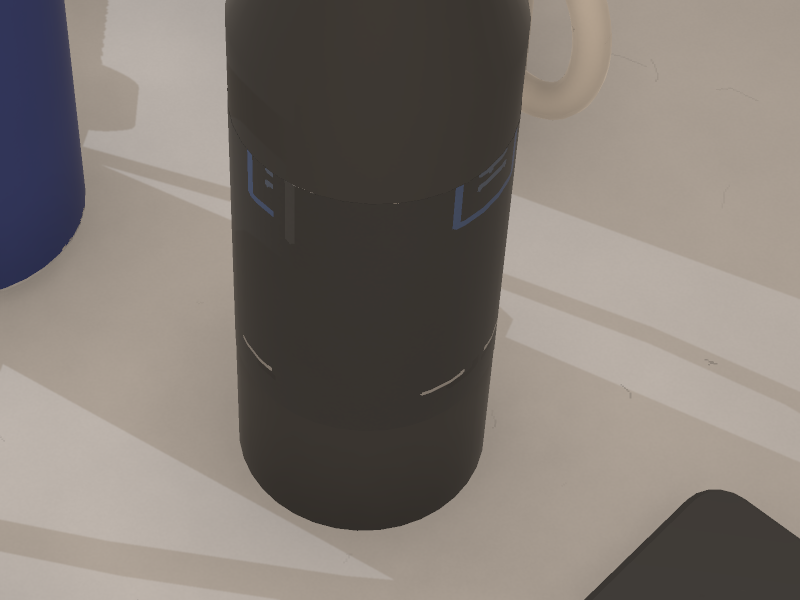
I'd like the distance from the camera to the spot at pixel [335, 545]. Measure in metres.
0.510m
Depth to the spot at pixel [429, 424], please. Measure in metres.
0.486m
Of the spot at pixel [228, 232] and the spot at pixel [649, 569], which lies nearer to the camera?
the spot at pixel [649, 569]
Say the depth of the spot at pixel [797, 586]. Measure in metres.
0.493m
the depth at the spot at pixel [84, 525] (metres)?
0.511m
